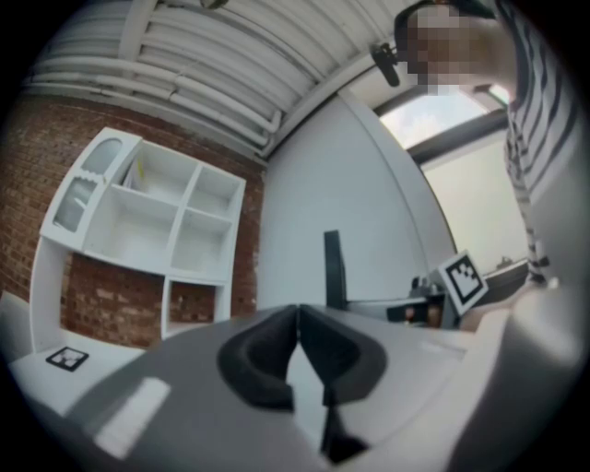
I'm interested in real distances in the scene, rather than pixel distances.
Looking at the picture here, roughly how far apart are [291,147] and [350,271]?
1.271 meters

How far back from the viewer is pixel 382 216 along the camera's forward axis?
1.702 feet

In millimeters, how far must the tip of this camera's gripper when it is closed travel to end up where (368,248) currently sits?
510

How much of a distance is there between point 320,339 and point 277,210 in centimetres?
107.5

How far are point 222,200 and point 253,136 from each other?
0.696m

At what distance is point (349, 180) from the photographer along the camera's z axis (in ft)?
2.226

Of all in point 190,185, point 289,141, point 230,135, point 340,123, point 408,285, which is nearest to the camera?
point 408,285

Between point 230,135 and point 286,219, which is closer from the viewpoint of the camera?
point 286,219

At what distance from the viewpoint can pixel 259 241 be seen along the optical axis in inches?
46.87

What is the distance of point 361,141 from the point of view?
67.2 cm

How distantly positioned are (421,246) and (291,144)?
4.630ft

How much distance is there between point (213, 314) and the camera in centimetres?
75.3

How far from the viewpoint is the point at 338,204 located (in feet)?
2.280

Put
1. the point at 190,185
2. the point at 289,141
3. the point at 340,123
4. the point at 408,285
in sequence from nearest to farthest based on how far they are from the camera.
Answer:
the point at 408,285 → the point at 190,185 → the point at 340,123 → the point at 289,141

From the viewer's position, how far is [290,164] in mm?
1168

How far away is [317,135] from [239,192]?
783 mm

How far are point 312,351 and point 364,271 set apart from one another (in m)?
0.510

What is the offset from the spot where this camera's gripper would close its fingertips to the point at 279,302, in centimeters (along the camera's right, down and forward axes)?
(-11.3, 37.1, 71.0)

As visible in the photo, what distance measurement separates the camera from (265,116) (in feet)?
4.143

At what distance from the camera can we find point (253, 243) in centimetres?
115.1

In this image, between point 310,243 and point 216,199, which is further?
point 216,199

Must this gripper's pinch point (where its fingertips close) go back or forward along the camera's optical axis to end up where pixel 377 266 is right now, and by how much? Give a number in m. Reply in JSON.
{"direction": "forward", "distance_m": 0.376}

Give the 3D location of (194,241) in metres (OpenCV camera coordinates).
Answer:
(-0.637, 0.034, 0.759)

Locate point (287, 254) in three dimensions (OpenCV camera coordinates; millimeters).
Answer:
(-60, 124, 883)

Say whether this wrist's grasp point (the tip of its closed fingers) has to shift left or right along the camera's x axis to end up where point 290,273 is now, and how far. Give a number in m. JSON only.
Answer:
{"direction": "left", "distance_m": 0.042}

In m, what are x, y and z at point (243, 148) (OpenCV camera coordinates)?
(-0.583, -0.964, 1.340)

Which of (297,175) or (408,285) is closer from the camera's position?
(408,285)
